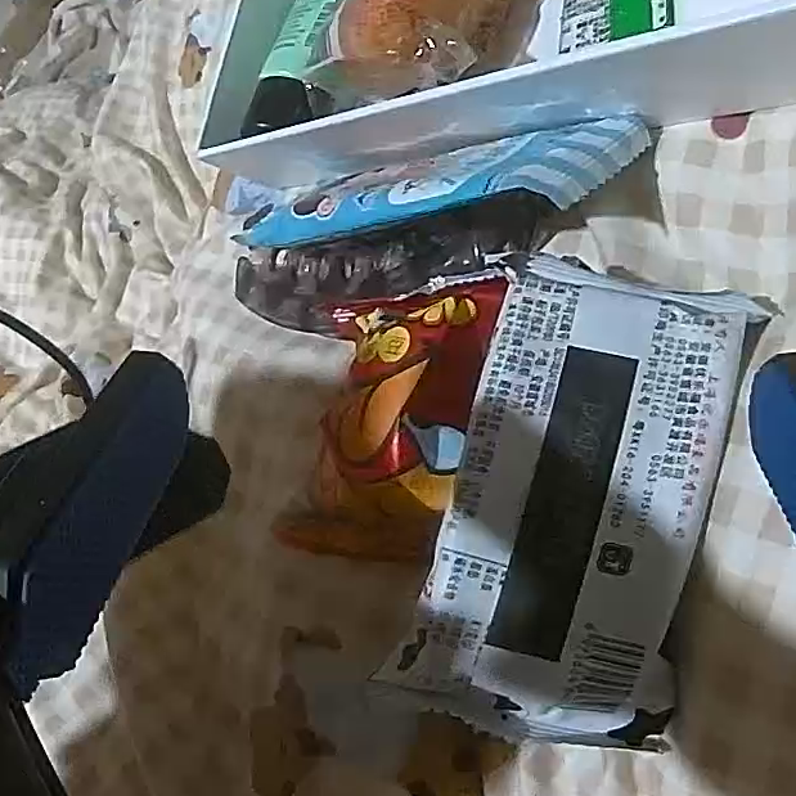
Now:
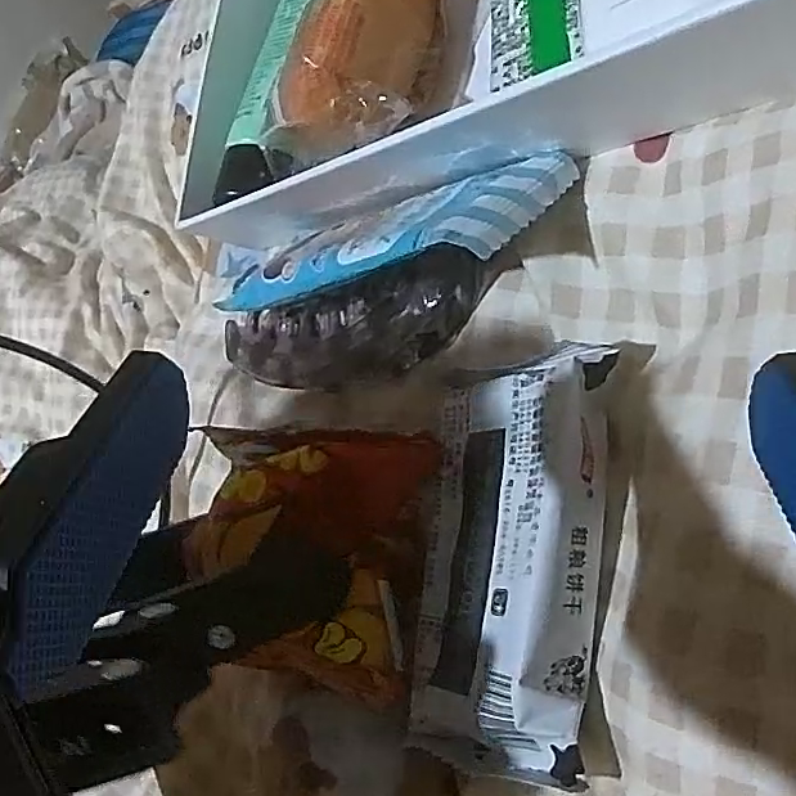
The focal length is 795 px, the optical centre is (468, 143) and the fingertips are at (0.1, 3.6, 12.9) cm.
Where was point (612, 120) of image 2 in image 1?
[695, 92]
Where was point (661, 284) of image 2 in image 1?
[738, 260]
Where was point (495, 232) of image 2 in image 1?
[575, 184]
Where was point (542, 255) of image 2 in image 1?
[608, 216]
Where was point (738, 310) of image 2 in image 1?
out of view
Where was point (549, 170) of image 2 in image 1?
[626, 132]
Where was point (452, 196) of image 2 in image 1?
[519, 147]
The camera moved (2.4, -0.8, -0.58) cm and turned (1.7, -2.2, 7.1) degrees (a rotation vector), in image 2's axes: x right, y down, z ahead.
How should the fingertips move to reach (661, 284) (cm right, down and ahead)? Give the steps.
In image 1: (738, 260)
Lens distortion: small
Corrected for the turn = (738, 260) rotated by (-1.7, 2.2, -7.1) degrees = (788, 249)
Shift in x = 788 - 661 = 127 px
Pixels from centre = 788 - 468 = 320 px
Depth = (focal length * move right - pixels from centre * move ahead) / shift = (795 * 2.4 - 320 * (-0.58)) / 127 = (1908 - (-185.6)) / 127 = 2093.6 / 127 = 16.5 cm
Right of the camera = (x - centre x) * depth / focal length = (661 - 468) * 16.5 / 795 = 4.0 cm
Down from the camera = (y - centre y) * depth / focal length = (284 - 143) * 16.5 / 795 = 2.9 cm
From the fingertips = (right, down, depth) - fingertips = (4.0, 2.9, 16.5) - (0.1, 3.6, 12.9) = (3.9, -0.7, 3.6) cm
Would the fingertips close on that exact spot? no
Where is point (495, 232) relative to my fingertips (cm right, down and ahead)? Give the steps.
In image 1: (575, 184)
Lens distortion: small
Corrected for the turn = (575, 184) rotated by (-1.7, 2.2, -7.1) degrees = (612, 192)
Shift in x = 612 - 495 = 117 px
Pixels from centre = 612 - 468 = 144 px
Depth = (focal length * move right - pixels from centre * move ahead) / shift = (795 * 2.4 - 144 * (-0.58)) / 117 = (1908 - (-83.52)) / 117 = 1991.52 / 117 = 17.0 cm
Right of the camera = (x - centre x) * depth / focal length = (495 - 468) * 17.0 / 795 = 0.6 cm
Down from the camera = (y - centre y) * depth / focal length = (232 - 143) * 17.0 / 795 = 1.9 cm
From the fingertips = (right, down, depth) - fingertips = (0.6, 1.9, 17.0) - (0.1, 3.6, 12.9) = (0.5, -1.7, 4.1) cm
Would the fingertips close on that exact spot? no
